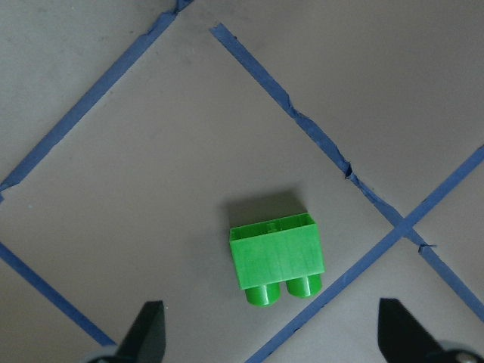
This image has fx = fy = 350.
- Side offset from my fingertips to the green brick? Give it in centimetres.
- Right: 0.9 cm.
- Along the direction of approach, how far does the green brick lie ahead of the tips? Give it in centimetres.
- 8.5 cm.
